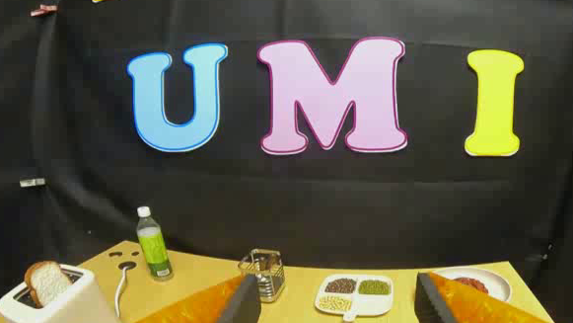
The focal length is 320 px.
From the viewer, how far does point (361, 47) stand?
2.368ft

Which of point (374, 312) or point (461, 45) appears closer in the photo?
point (374, 312)

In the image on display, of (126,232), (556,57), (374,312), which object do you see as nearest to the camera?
(374,312)

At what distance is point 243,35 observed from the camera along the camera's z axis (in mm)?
792

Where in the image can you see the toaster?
(54, 318)

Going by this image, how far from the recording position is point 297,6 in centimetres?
74.5

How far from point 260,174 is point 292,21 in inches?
18.06

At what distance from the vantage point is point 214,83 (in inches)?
32.65

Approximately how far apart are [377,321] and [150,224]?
56.5cm

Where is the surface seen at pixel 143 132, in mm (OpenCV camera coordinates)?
(-439, -93, 917)

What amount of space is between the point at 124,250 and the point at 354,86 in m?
0.90

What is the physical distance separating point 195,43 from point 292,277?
753 mm

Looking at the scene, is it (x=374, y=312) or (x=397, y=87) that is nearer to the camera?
(x=374, y=312)

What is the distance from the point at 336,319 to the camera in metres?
0.56

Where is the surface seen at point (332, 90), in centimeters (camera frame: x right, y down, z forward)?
(10.8, -19.6, 75.5)

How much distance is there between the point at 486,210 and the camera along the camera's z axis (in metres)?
0.72

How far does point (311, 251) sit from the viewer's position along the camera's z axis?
2.773 feet

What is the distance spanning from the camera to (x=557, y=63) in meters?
0.60
